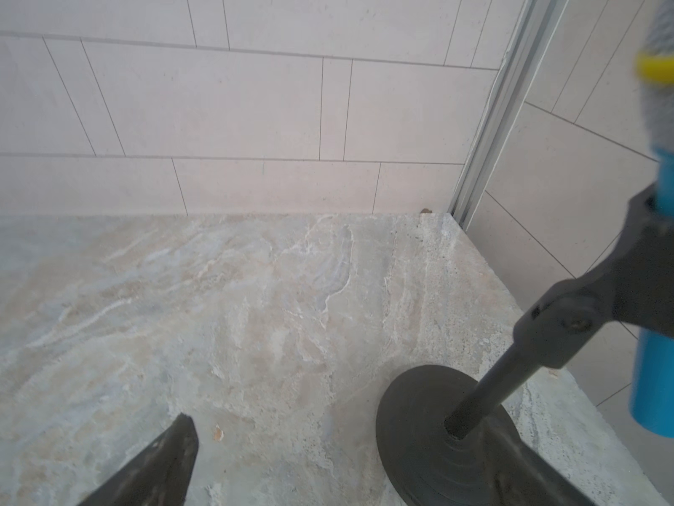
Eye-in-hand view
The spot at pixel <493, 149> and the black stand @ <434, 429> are 37.4 centimeters apart.
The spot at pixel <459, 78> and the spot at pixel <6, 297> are 60.4 centimeters apart.
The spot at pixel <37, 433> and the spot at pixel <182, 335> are 11.7 centimeters apart.
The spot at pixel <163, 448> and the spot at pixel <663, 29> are 16.5 centimeters apart.
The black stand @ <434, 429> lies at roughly 22.2 centimeters from the camera.
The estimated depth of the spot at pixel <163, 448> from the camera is 7.6 centimeters.
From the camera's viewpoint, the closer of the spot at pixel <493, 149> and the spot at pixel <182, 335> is the spot at pixel <182, 335>.
